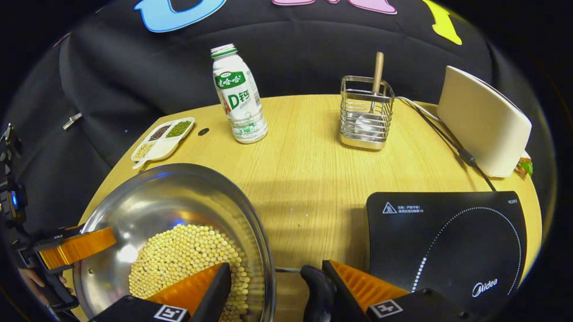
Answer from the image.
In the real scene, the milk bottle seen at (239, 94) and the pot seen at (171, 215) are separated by 22 centimeters, point to point.
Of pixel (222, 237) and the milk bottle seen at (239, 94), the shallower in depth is pixel (222, 237).
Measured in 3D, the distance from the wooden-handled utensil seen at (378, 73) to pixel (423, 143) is 16 centimeters.
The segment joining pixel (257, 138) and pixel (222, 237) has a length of 21 centimeters.
